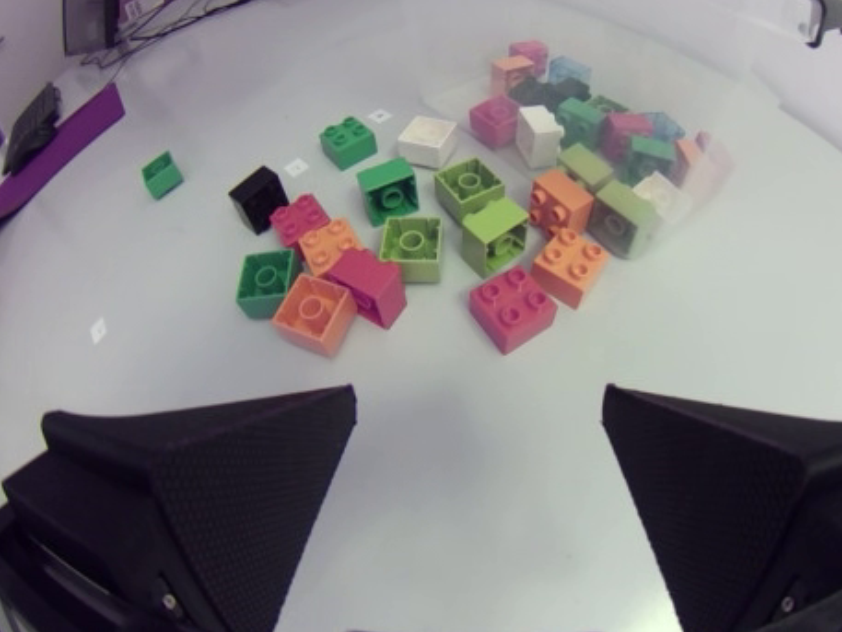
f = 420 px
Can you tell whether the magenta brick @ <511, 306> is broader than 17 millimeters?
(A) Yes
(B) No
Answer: (A) Yes
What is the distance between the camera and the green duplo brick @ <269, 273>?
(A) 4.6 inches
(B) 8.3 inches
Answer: (B) 8.3 inches
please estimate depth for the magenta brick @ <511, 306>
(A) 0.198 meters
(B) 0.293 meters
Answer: (A) 0.198 meters
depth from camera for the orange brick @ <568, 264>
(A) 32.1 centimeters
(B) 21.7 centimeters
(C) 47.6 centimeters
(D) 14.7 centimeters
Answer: (B) 21.7 centimeters
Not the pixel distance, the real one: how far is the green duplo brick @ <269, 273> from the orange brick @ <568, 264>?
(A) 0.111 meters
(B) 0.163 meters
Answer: (B) 0.163 meters
